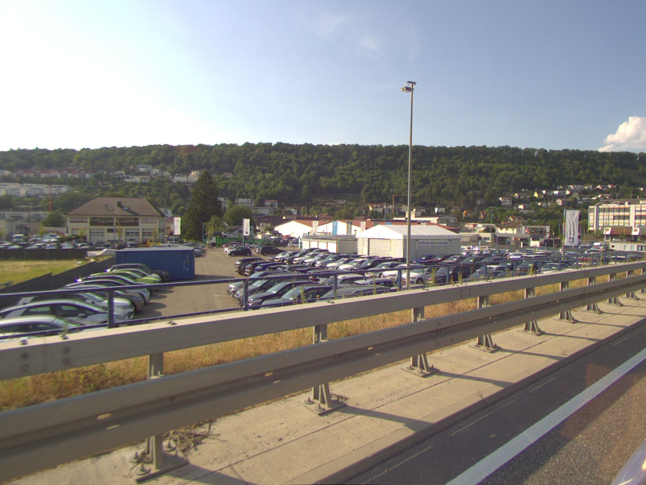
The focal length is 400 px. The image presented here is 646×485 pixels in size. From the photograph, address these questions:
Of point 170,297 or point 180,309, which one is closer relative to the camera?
point 180,309

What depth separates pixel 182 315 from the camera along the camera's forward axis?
1955 centimetres

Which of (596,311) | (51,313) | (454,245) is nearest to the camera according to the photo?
(596,311)

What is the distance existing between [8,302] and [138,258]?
1659 cm

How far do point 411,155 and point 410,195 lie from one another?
1.63m

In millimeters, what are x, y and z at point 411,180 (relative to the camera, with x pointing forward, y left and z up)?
(17055, -3796, 2551)

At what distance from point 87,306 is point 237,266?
73.3 ft

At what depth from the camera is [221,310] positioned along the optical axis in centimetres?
2062

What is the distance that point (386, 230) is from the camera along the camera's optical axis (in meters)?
55.5

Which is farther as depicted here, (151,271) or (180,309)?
(151,271)

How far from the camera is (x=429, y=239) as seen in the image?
5508 cm

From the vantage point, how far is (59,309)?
16.0m

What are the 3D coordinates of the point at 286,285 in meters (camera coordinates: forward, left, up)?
(20.03, 1.82, -2.07)

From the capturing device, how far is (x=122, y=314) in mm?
16077

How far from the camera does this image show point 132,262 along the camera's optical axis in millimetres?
33018

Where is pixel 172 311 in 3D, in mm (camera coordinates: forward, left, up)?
(20722, 7624, -3365)

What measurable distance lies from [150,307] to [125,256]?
13.9 meters

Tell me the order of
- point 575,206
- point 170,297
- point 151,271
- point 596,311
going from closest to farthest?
point 596,311
point 170,297
point 151,271
point 575,206

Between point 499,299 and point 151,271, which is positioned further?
point 151,271

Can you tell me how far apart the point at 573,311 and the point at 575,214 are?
148 ft

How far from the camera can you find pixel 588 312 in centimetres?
707

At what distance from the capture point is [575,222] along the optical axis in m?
45.0

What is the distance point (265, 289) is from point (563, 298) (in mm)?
16079
